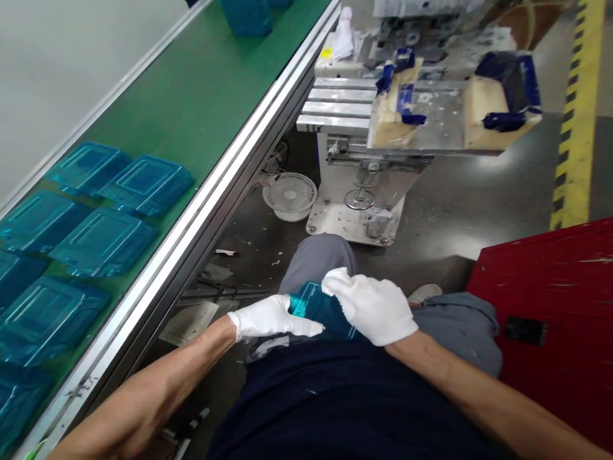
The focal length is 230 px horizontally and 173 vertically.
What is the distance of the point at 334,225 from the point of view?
41.97 inches

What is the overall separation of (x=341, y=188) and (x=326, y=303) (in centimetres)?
73.0

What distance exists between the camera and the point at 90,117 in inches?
20.16

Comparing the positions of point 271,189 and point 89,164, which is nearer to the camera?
point 89,164

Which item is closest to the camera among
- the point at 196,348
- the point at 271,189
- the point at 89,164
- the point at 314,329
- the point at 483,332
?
the point at 196,348

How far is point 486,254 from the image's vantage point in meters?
0.996

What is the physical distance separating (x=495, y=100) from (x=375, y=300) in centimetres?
33.6

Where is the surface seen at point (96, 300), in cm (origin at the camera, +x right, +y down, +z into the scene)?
(-31.5, 14.0, 32.6)

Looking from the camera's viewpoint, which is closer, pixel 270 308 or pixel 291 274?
pixel 270 308

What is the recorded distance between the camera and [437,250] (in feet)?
3.794

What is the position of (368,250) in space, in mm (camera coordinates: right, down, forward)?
(301, 130, 1151)

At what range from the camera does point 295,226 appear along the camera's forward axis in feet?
3.976

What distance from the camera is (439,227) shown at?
1.196m

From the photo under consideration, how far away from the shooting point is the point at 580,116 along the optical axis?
1353 mm

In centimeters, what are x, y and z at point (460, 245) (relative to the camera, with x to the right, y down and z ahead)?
(74.2, 9.6, 116.3)

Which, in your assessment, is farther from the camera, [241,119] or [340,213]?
[340,213]

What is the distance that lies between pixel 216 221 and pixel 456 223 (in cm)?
119.9

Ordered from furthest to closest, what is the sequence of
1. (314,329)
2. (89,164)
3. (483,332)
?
(483,332)
(89,164)
(314,329)

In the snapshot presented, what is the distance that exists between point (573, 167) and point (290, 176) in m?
1.459

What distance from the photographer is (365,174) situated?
61.2 cm

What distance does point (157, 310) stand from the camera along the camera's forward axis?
354mm

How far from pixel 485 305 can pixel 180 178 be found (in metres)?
0.748

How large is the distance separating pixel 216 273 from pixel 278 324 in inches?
36.69
